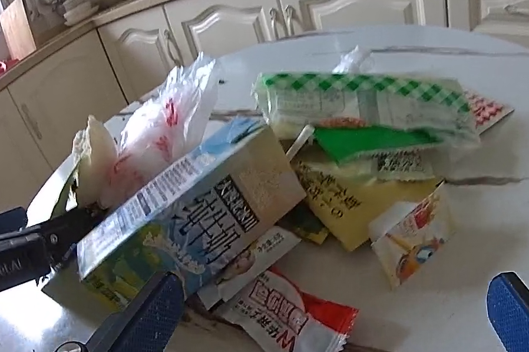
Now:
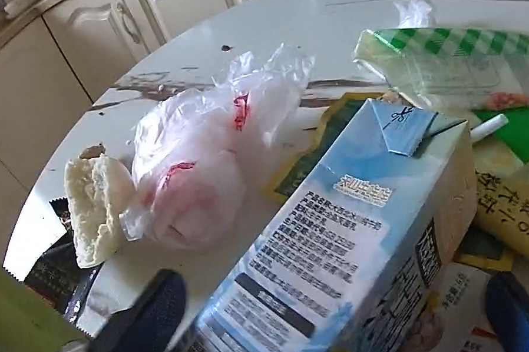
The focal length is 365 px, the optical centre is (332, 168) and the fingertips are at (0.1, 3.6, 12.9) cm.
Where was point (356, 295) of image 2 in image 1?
[171, 200]
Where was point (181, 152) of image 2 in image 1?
[135, 138]
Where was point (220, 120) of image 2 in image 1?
[159, 118]
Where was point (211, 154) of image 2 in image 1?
[150, 141]
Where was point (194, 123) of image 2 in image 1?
[147, 119]
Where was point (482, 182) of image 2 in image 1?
[319, 179]
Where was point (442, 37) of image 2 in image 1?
[307, 79]
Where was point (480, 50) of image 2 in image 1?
[336, 88]
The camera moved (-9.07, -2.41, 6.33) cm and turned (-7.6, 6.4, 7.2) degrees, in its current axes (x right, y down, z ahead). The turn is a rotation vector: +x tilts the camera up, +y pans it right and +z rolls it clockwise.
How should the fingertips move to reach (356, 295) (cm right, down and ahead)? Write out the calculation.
In image 1: (171, 200)
Lens distortion: too large to triangulate
Depth by eye ≈ 7.8 cm
Right of the camera = (x - centre x) · depth / focal length = (356 - 332) · 7.8 / 365 = 0.5 cm
Down from the camera = (y - centre y) · depth / focal length = (295 - 168) · 7.8 / 365 = 2.7 cm
From the fingertips = (right, down, depth) - fingertips = (0.5, 2.7, 7.8) - (0.1, 3.6, 12.9) = (0.4, -0.9, -5.1) cm
Would the fingertips close on that exact spot? no
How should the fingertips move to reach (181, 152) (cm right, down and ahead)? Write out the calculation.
In image 1: (135, 138)
Lens distortion: too large to triangulate
Depth by eye ≈ 15.6 cm
Right of the camera ≈ -6.9 cm
Down from the camera ≈ -0.7 cm
From the fingertips = (right, down, depth) - fingertips = (-6.9, -0.7, 15.6) - (0.1, 3.6, 12.9) = (-7.0, -4.3, 2.7) cm
Would the fingertips close on that exact spot? no
